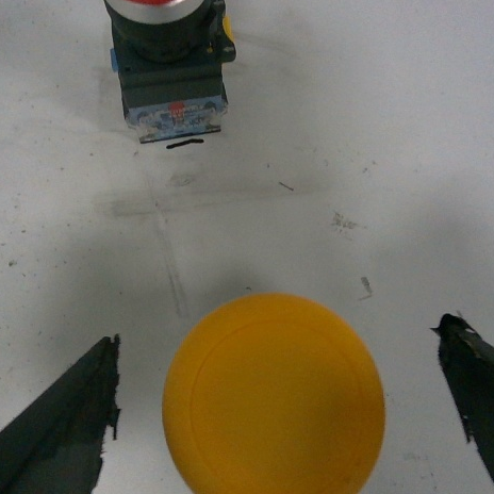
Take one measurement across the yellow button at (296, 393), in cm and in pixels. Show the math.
Real size ≈ 3.8 cm
Edges: (164, 393), (382, 393)
Apparent size = 382 - 164 = 218 px
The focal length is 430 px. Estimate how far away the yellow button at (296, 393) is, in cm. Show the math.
Distance from the camera = focal length × real size / apparent size = 430 × 3.8 / 218 = 7.5 cm
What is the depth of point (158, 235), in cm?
15.6
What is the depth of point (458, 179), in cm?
16.6
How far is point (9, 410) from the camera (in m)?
0.140
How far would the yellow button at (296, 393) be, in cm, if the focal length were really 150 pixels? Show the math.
Distance from the camera = focal length × real size / apparent size = 150 × 3.8 / 218 = 2.6 cm
